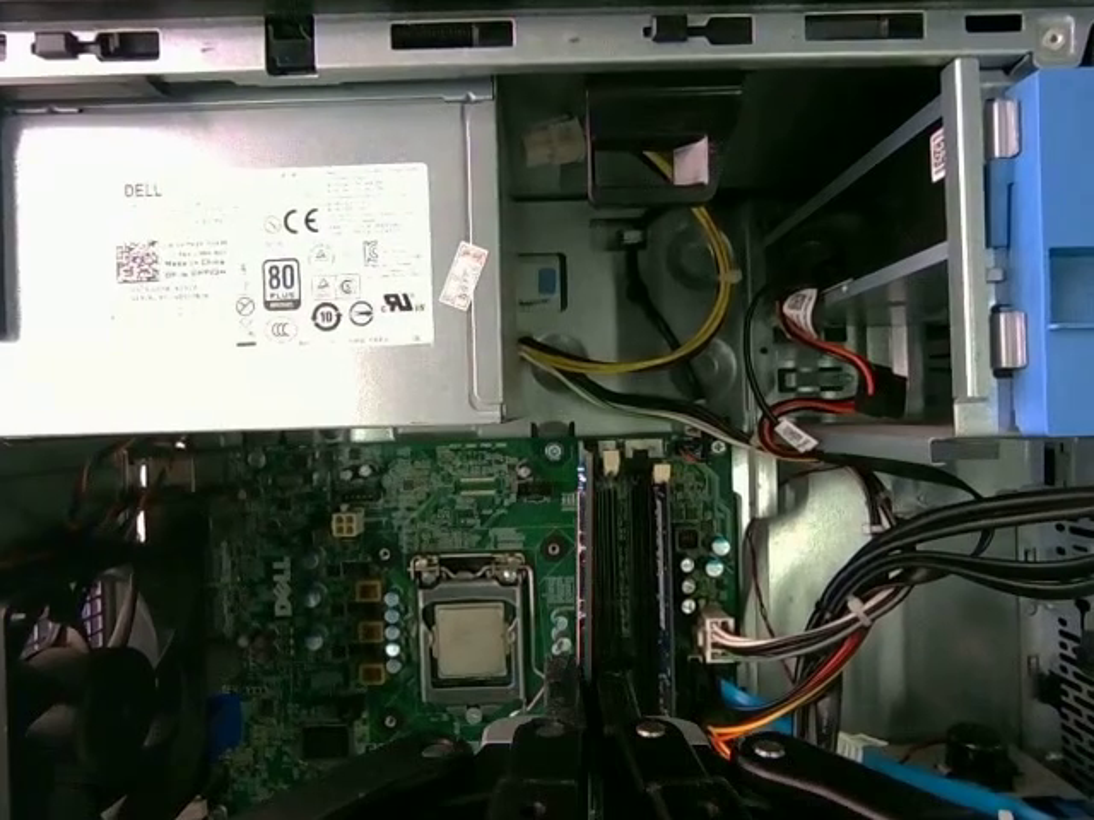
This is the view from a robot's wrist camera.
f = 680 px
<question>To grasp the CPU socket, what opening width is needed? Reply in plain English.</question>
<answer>I'd put it at 4.5 centimetres.</answer>
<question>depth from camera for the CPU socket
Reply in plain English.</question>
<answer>Approximately 29.6 centimetres.</answer>
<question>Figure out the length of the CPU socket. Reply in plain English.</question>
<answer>I'd say 6.6 centimetres.</answer>
